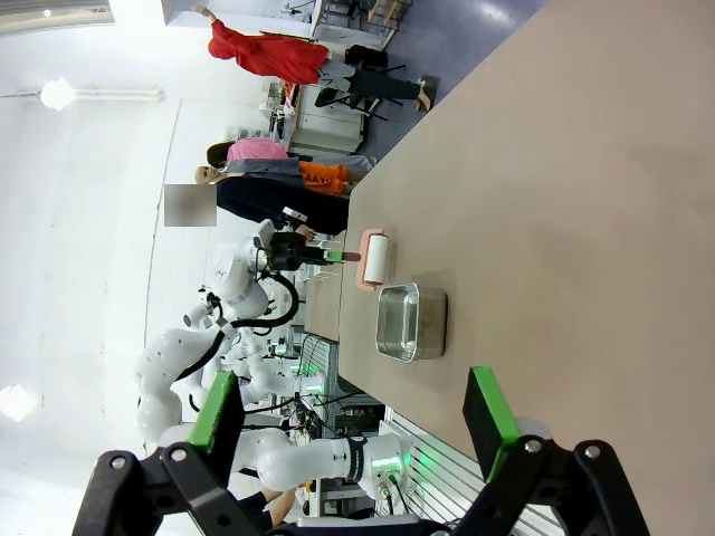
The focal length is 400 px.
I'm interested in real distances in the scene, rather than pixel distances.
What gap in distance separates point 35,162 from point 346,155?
4366 millimetres

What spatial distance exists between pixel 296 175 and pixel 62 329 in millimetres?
3633

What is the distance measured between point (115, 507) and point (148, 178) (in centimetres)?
545.3

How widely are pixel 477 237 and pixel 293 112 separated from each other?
4434 millimetres

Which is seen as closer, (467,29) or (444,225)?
(444,225)

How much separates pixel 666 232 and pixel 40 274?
5770 mm

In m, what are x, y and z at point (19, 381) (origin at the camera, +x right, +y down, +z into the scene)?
(-4.396, 1.371, 3.808)

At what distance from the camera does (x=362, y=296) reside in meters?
1.072

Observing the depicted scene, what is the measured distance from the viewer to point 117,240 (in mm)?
4466

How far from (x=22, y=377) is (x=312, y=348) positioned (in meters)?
4.309

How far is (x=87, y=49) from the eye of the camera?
3.722 metres

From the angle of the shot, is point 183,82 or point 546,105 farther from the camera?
point 183,82

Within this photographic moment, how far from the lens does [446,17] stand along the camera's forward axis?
109.08 inches

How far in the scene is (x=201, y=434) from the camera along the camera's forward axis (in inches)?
4.71

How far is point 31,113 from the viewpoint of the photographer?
162.66 inches

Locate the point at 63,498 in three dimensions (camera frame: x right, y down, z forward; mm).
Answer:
(-3727, 2814, 3566)

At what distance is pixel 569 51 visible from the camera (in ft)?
1.252

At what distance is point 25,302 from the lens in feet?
13.008

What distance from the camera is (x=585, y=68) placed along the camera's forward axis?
1.176 feet

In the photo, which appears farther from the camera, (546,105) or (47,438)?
(47,438)

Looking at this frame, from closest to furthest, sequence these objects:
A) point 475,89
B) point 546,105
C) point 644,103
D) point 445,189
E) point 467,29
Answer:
point 644,103
point 546,105
point 475,89
point 445,189
point 467,29

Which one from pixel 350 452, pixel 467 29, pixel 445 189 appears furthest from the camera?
pixel 467 29

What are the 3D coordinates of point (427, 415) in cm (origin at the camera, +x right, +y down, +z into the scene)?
(11.6, 23.8, 65.5)
